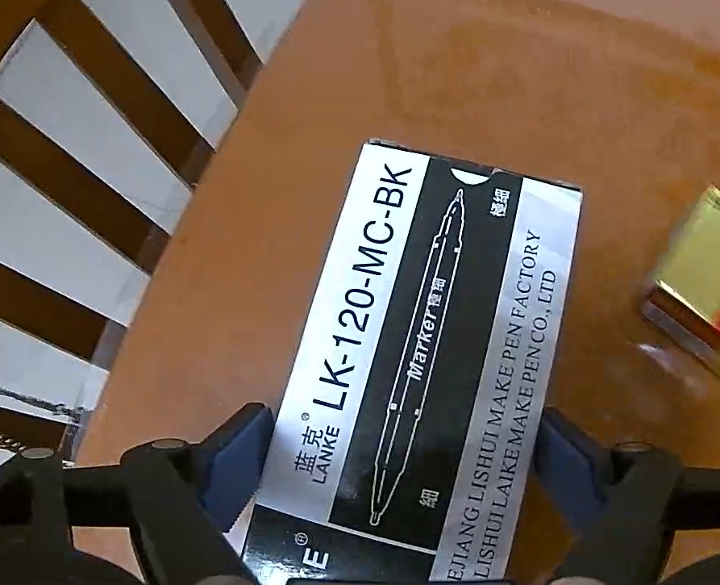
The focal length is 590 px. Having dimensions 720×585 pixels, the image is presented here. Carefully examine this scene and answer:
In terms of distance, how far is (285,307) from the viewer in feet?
0.614

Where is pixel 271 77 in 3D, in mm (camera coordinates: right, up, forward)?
(-35, 82, 218)

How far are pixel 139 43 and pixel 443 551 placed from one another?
55.90 inches

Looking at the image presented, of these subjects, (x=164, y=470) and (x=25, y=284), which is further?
(x=25, y=284)

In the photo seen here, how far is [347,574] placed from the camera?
11.4 cm

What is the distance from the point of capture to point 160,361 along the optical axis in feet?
0.619

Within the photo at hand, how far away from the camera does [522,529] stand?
0.150 meters

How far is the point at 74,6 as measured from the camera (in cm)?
31.1

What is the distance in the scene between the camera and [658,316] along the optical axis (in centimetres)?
15.6

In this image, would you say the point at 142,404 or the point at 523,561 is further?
the point at 142,404

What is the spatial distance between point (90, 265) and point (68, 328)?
31.83 inches

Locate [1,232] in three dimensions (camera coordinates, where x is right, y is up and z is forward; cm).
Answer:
(-81.8, 12.7, 118.1)

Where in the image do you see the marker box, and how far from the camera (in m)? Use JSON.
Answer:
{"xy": [424, 354], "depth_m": 0.127}

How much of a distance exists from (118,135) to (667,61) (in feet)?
3.962

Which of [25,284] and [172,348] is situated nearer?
[172,348]

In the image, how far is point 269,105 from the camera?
8.41 inches

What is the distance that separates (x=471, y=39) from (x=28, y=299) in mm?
303

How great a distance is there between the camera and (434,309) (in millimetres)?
129
